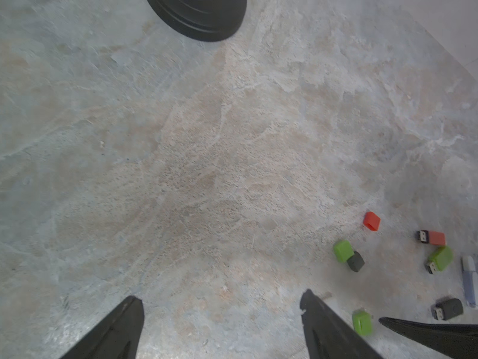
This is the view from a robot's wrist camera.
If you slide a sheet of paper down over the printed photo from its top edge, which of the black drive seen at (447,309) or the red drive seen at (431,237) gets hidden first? the red drive
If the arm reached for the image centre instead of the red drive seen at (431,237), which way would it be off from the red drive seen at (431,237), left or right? left
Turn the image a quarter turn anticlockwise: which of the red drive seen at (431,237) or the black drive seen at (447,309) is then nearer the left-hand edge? the red drive
